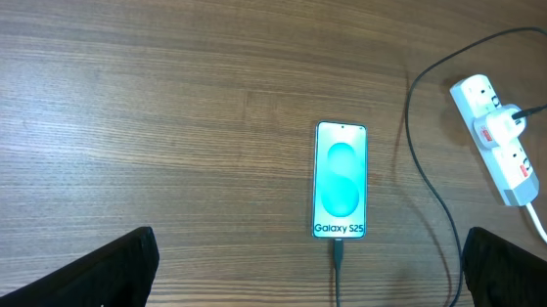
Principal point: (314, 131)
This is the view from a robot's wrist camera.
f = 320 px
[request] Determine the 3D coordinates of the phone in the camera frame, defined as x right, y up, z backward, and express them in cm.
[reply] (3.4, -5.5, -40.8)
